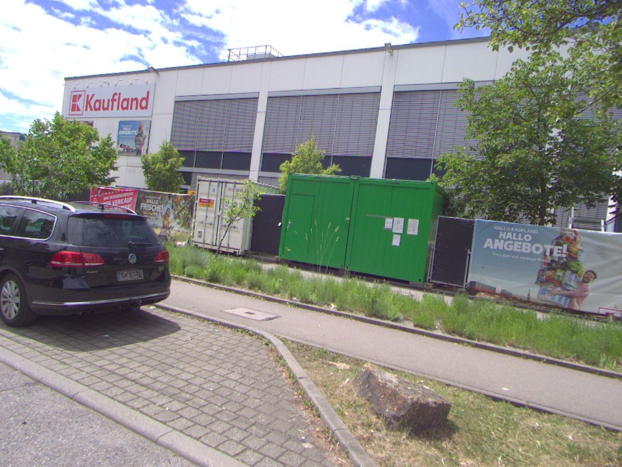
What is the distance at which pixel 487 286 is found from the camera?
439 inches

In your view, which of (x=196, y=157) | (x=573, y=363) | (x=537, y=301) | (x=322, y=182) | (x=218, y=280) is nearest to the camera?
(x=573, y=363)

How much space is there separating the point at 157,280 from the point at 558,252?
952 centimetres

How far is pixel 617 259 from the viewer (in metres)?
9.88

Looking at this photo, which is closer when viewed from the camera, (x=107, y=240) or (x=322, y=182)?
(x=107, y=240)

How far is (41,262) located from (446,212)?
37.8 ft

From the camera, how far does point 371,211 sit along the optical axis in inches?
502

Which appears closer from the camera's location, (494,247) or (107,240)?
(107,240)

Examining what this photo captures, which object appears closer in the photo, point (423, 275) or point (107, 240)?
point (107, 240)

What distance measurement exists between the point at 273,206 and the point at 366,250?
153 inches

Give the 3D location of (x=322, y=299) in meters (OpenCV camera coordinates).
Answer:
(0.20, 1.17, 7.65)

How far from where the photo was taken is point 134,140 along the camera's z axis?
31487mm

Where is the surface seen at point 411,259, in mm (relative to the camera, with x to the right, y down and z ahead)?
(2883, 718, 12117)

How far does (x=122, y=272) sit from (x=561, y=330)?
640 centimetres

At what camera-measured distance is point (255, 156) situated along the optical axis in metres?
26.2

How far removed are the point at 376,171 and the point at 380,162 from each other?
1.64ft

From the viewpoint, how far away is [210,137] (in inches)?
1105

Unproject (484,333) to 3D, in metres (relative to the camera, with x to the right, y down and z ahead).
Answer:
(2.59, 1.44, 6.28)

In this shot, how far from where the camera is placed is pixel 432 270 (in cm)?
1184

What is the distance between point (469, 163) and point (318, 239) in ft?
16.3

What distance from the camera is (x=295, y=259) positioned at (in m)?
13.8

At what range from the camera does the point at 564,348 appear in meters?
5.92

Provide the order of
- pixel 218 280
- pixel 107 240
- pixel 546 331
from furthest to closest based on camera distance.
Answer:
pixel 218 280
pixel 546 331
pixel 107 240
